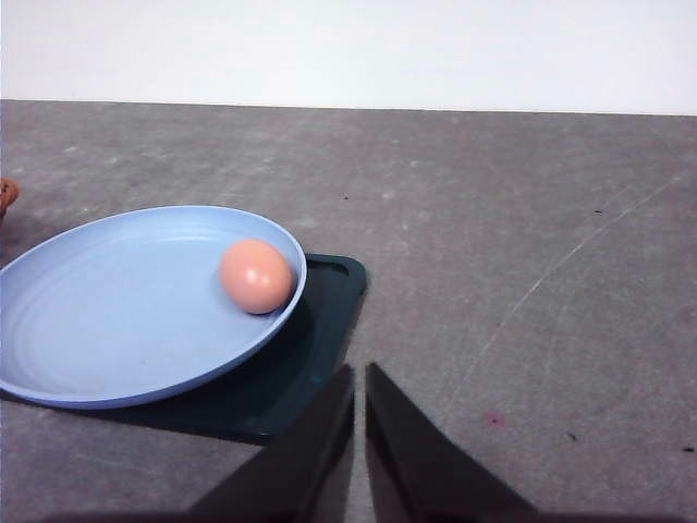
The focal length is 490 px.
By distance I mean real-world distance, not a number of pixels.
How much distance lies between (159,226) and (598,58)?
0.559 m

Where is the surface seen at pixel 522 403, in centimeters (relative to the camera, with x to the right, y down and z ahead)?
(8.7, 7.6, 26.1)

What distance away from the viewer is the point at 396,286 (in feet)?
1.150

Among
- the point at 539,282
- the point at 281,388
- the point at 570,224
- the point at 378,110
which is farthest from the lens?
the point at 378,110

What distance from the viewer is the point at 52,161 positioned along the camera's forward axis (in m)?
0.570

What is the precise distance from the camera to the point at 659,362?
0.931ft

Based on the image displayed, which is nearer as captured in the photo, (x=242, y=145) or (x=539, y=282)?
(x=539, y=282)

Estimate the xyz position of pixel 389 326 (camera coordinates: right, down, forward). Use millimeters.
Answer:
(20, 42, 316)

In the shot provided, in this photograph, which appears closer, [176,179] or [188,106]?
[176,179]

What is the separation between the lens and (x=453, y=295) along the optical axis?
1.116 ft

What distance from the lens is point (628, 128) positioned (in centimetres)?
60.7

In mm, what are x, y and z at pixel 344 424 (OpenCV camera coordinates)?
(-2, 31, 92)

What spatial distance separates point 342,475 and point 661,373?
256 millimetres

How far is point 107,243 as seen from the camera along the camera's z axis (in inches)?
14.56

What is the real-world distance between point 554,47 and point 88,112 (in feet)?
2.131

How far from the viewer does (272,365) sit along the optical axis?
283 mm

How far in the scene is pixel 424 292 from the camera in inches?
13.52

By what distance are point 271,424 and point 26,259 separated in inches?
8.48

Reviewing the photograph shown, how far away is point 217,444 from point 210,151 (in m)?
0.412

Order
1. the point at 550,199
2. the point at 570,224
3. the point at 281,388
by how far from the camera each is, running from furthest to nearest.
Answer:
the point at 550,199
the point at 570,224
the point at 281,388

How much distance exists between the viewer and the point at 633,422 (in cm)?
25.0

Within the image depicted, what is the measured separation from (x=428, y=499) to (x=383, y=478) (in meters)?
0.020

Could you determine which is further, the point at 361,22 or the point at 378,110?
the point at 378,110
